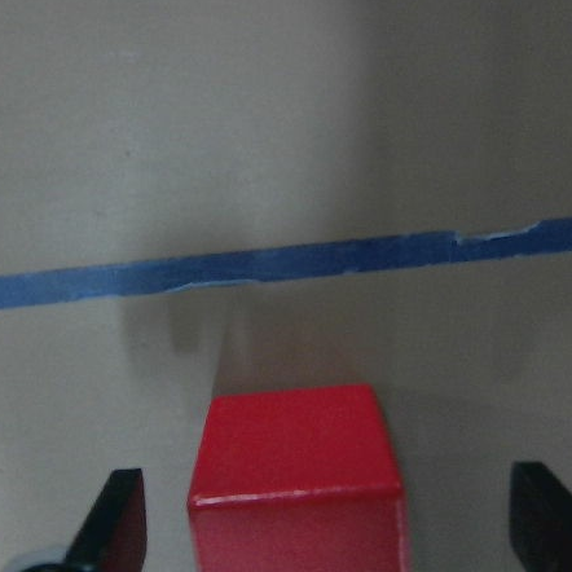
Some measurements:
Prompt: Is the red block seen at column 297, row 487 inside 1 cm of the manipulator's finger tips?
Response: no

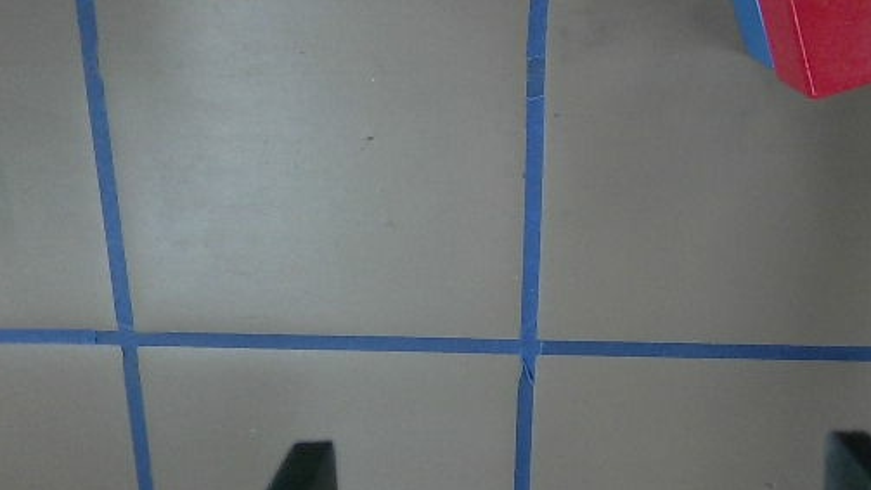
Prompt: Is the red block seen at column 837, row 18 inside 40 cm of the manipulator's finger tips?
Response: yes

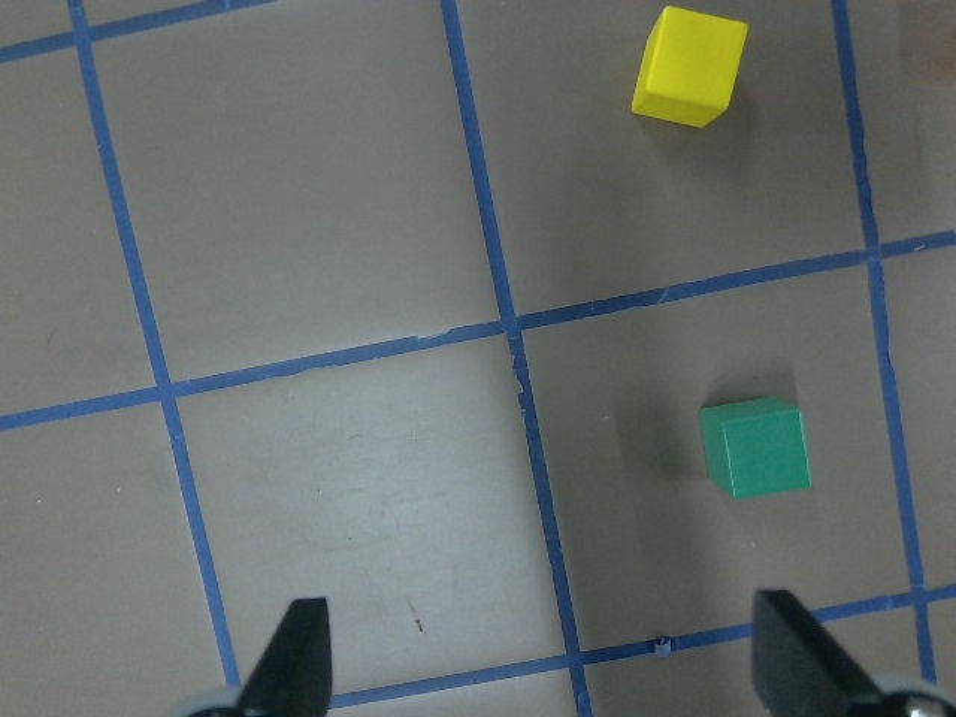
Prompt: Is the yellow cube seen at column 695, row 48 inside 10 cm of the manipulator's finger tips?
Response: no

